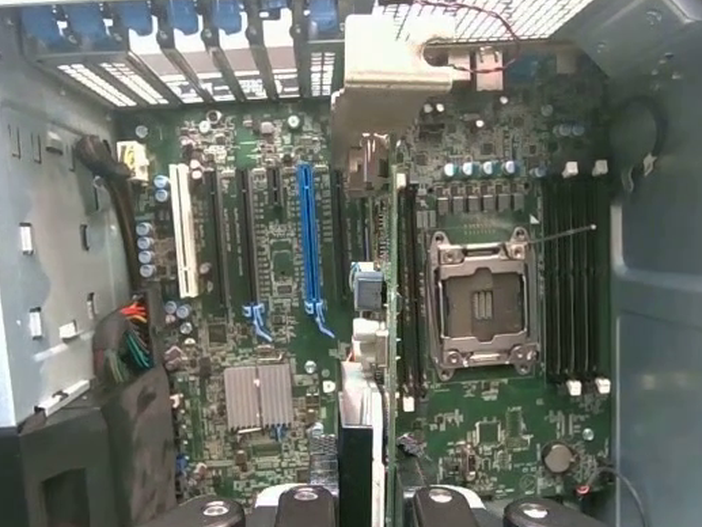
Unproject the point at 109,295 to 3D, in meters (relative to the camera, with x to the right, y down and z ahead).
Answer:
(-0.147, 0.019, 0.319)

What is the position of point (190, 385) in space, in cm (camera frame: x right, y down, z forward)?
(-11.0, 8.3, 35.9)

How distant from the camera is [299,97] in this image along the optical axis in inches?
13.80

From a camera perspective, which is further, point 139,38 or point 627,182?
point 627,182

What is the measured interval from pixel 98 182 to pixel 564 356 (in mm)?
323

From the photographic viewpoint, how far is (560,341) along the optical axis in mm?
373

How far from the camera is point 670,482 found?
317 millimetres

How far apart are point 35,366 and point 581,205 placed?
1.109ft

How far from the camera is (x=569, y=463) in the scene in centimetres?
37.7

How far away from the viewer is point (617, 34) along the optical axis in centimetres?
28.5

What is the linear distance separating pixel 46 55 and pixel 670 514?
420mm

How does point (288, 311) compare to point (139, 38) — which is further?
point (288, 311)

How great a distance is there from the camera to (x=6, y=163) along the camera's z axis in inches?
8.81

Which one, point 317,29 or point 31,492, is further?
point 317,29

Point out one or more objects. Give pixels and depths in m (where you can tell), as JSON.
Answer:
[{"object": "CPU socket", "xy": [481, 294], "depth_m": 0.367}, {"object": "motherboard", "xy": [475, 431], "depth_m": 0.375}, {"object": "gpu", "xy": [361, 492]}]

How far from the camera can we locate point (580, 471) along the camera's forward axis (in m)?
0.381

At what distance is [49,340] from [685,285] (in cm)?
33.5

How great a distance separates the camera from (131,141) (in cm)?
33.1
